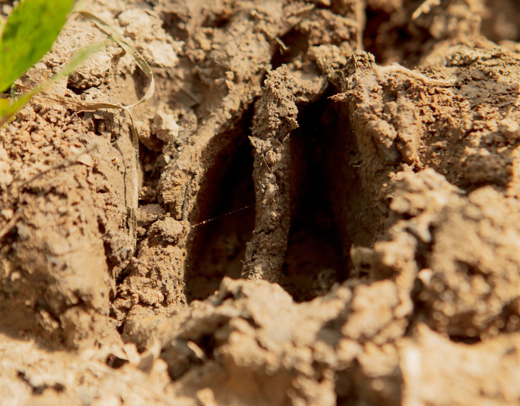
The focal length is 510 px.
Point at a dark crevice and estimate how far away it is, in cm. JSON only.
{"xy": [322, 200], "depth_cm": 14.6}
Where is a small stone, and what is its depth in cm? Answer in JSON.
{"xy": [164, 126], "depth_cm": 13.4}
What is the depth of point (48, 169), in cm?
11.3
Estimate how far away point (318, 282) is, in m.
0.136
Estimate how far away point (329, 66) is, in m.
0.136
